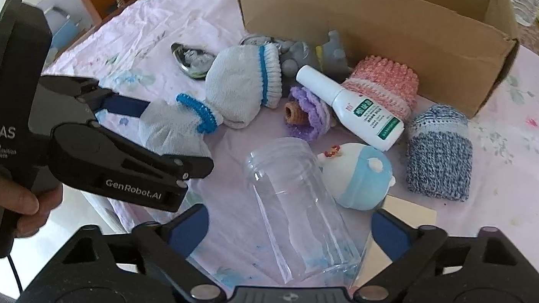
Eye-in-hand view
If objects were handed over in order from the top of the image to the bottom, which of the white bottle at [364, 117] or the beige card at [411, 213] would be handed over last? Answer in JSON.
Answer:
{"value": "the beige card"}
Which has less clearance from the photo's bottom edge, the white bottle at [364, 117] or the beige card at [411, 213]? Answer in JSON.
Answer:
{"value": "the beige card"}
